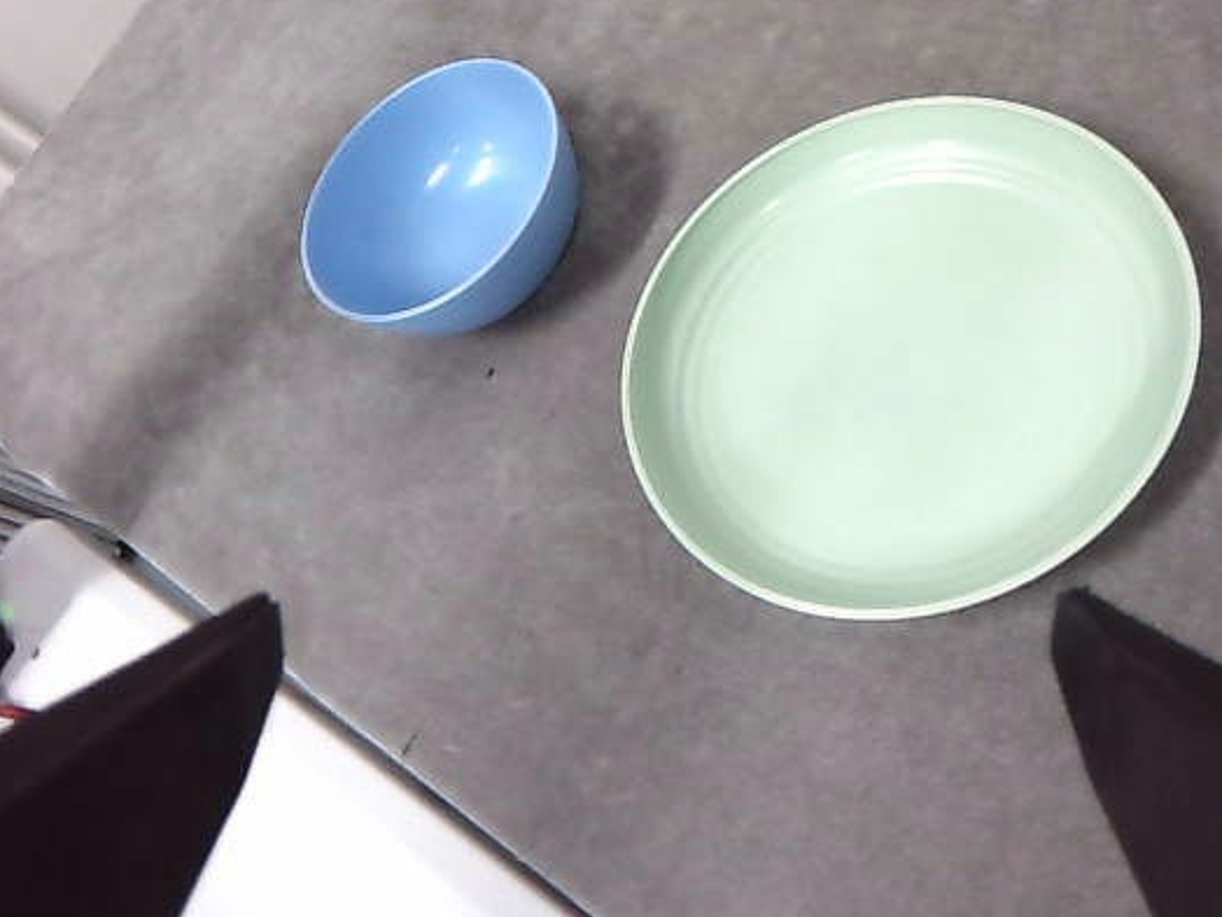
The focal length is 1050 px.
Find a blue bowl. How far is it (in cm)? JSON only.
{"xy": [444, 201], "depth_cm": 51.6}
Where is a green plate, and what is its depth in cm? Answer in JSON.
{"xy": [910, 362], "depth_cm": 38.0}
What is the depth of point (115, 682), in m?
0.099
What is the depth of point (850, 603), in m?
0.337
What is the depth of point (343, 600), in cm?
44.9
